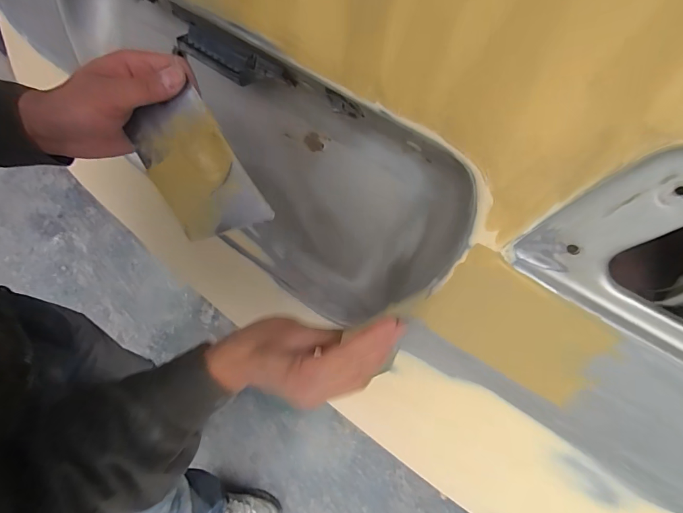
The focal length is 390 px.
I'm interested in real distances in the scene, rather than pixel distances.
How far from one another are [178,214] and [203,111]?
8.2 centimetres

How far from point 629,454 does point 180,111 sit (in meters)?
0.474

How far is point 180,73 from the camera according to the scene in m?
0.297

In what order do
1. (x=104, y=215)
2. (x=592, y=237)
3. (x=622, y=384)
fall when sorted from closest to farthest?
(x=592, y=237), (x=622, y=384), (x=104, y=215)

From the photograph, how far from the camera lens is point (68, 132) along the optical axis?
29.8cm

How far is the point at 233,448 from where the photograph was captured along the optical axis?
1.234 metres

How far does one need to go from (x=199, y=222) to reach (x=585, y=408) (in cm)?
36.0

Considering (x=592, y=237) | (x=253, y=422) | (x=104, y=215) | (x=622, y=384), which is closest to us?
(x=592, y=237)

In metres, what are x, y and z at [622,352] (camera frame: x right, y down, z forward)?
(0.211, 0.072, 0.292)

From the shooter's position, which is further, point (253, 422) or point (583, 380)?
point (253, 422)

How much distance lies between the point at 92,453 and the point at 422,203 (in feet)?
1.168

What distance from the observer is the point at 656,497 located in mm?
360

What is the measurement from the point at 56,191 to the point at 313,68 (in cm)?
185.4

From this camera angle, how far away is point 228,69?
1.239 ft

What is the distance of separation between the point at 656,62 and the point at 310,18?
220 mm

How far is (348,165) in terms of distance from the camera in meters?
0.415

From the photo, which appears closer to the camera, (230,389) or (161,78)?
(161,78)

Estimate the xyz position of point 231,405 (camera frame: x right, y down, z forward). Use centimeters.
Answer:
(-36.1, 48.8, 126.2)

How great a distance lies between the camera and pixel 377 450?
1223mm

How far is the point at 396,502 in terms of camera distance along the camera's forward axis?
1132 mm

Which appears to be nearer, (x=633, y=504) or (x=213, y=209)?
(x=213, y=209)

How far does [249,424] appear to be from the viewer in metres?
1.250

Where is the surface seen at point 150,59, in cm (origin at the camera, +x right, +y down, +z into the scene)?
(-14.7, -15.2, 29.8)
